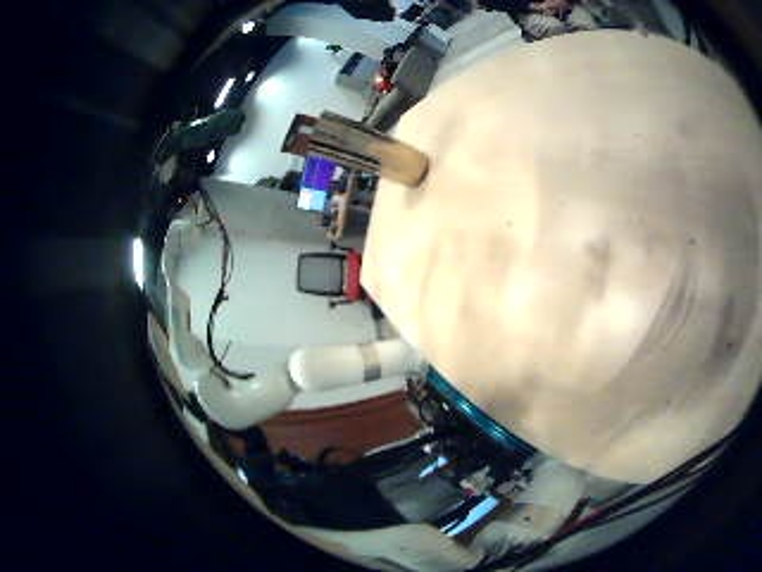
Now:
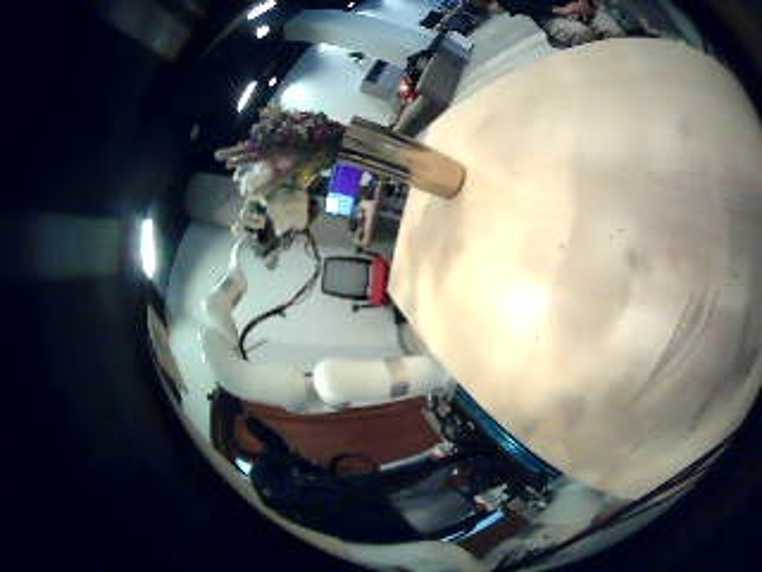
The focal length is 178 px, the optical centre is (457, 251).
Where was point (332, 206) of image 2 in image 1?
[304, 201]
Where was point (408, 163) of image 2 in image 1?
[377, 154]
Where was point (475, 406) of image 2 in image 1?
[448, 387]
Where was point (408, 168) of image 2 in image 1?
[378, 159]
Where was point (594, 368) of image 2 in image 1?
[548, 337]
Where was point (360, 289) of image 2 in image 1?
[336, 285]
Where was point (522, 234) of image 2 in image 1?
[478, 216]
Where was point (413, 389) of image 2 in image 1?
[387, 373]
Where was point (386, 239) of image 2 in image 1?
[359, 232]
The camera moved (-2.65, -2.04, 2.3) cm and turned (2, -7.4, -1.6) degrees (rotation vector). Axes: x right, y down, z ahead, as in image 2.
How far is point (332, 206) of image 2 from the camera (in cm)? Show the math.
Same point in image 1: (304, 201)
Lens distortion: too large to triangulate
Estimated depth ≈ 167.6 cm
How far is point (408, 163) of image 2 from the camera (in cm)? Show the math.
Same point in image 1: (377, 154)
Lens distortion: too large to triangulate
Estimated depth ≈ 33.4 cm
